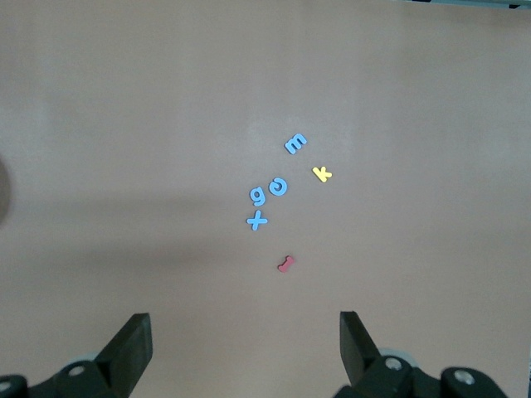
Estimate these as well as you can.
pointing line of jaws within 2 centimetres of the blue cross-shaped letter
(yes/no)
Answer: no
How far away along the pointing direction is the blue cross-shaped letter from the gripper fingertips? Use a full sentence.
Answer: Only counting the approach direction, the blue cross-shaped letter is forward of the fingertip plane by 43.0 centimetres.
